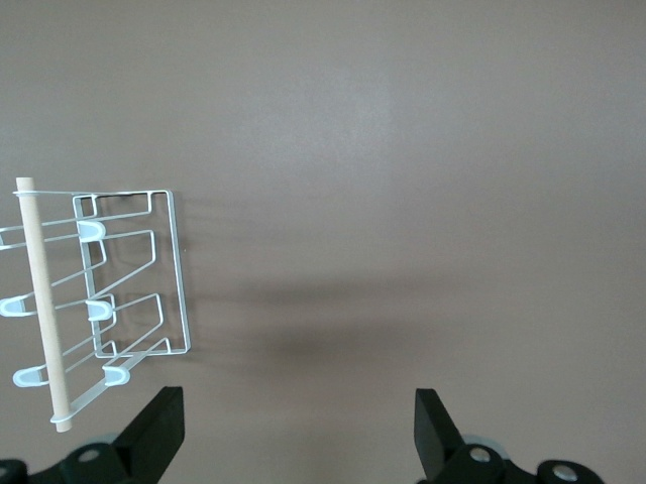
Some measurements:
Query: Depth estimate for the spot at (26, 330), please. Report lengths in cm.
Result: 55.6 cm
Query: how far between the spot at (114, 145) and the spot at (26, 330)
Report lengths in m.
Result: 0.297 m
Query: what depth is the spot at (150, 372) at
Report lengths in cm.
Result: 56.0 cm
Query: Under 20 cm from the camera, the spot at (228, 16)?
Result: no
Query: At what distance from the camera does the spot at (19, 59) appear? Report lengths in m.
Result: 0.503 m
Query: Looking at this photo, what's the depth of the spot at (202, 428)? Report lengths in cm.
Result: 57.1 cm
